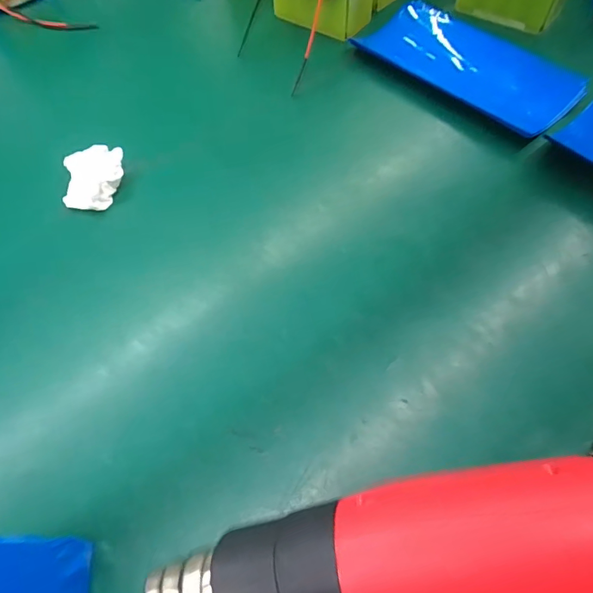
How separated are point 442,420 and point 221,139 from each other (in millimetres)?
598

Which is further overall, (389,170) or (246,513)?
(389,170)

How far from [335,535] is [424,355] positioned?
0.204 metres

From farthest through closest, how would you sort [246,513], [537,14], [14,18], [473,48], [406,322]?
[473,48] > [14,18] > [537,14] > [406,322] > [246,513]

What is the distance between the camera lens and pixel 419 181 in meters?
0.566

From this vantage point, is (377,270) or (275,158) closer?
(377,270)

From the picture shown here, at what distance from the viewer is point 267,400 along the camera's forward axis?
0.368 metres

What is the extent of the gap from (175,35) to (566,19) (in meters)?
0.652

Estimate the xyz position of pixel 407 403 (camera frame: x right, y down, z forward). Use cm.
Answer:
(9.5, 9.2, 35.8)

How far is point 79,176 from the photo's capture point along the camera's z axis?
19.00 inches

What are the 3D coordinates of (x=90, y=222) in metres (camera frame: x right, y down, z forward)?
(-0.239, -0.085, 0.484)

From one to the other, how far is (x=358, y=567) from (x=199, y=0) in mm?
874

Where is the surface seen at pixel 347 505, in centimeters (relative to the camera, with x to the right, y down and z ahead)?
(2.7, 11.3, 22.4)

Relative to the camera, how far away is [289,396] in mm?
366

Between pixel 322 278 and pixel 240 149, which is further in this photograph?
pixel 240 149

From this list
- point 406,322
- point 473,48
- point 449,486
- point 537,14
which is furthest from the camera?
point 473,48

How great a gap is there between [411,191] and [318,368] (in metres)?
0.321

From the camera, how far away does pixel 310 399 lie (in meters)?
0.363

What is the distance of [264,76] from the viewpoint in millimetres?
698

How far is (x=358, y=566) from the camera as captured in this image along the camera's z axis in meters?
0.204

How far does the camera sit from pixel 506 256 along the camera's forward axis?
424mm

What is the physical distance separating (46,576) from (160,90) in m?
0.725

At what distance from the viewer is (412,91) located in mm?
568
